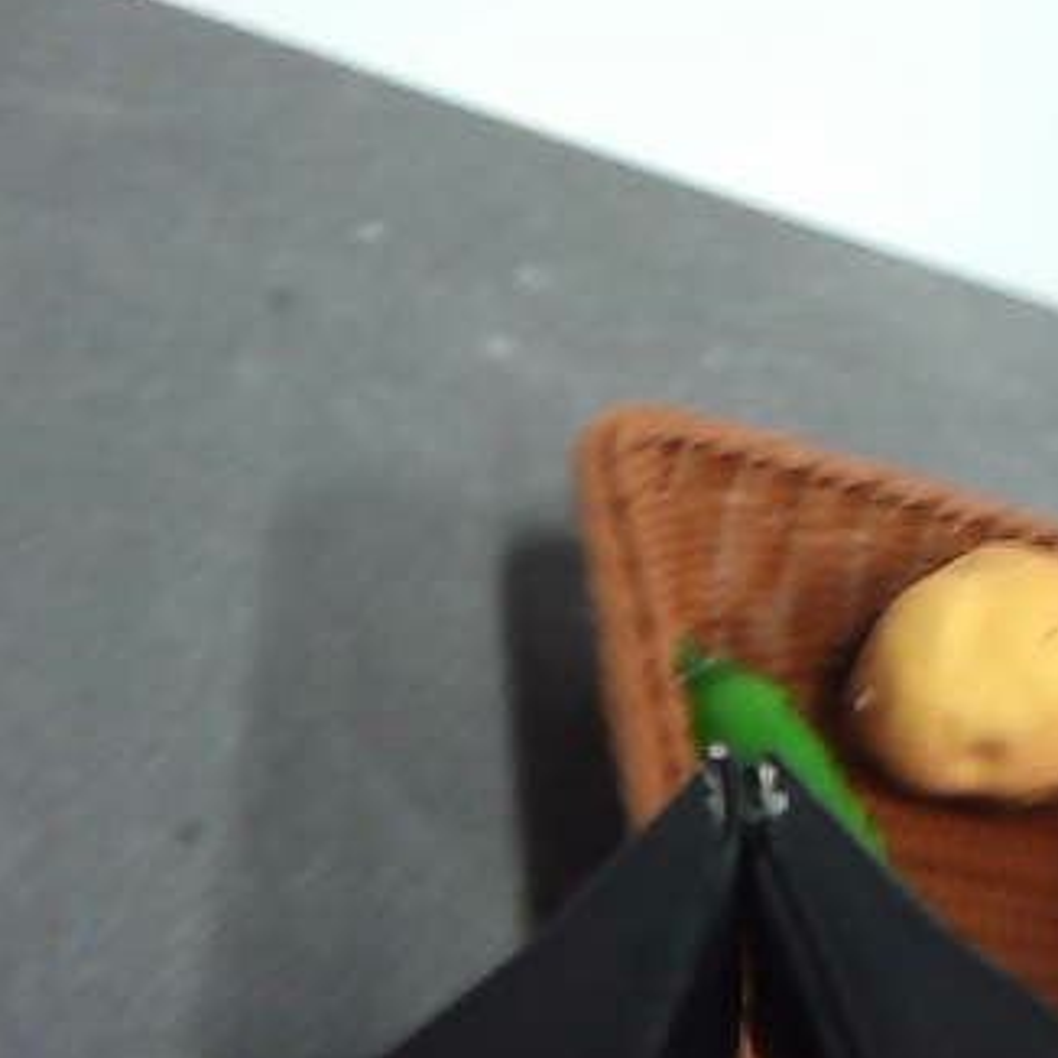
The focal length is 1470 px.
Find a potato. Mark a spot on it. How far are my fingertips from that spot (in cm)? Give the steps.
Where the fingertips would meet: pixel (743, 802), depth ≈ 13.3 cm
Potato: pixel (1004, 683), depth ≈ 35.1 cm
Ahead = object depth - fingertip depth = 35.1 - 13.3 = 21.8 cm
Right of the fingertips ≈ 6.2 cm
Down from the fingertips ≈ 1.6 cm
Straight-line distance = √(ahead² + right² + down²) = √(21.8² + 6.2² + 1.6²) = 22.7 cm
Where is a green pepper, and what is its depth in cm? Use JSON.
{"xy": [744, 712], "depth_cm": 32.5}
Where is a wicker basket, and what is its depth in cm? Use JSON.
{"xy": [754, 543], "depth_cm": 40.0}
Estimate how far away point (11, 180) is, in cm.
48.5
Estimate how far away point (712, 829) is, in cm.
11.3
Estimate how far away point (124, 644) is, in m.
0.33
